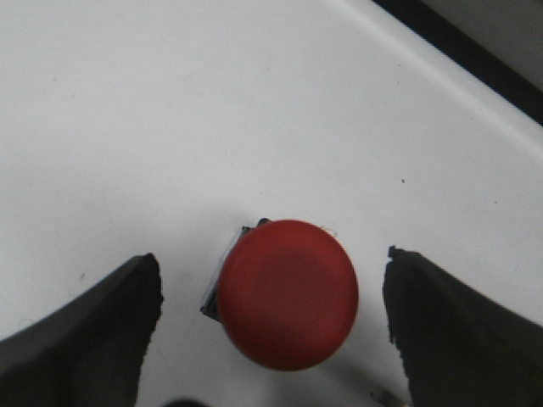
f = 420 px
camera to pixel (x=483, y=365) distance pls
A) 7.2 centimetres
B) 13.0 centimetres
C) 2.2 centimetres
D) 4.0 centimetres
A)
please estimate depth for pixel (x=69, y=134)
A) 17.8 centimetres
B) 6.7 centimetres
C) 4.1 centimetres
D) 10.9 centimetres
A)
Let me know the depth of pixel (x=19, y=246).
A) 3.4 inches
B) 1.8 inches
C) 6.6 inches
C)
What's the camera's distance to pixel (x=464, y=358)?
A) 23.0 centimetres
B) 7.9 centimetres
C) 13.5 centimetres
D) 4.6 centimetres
B)
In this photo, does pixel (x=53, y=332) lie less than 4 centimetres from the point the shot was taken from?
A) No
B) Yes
A)
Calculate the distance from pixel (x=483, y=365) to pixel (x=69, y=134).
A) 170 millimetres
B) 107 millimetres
A)
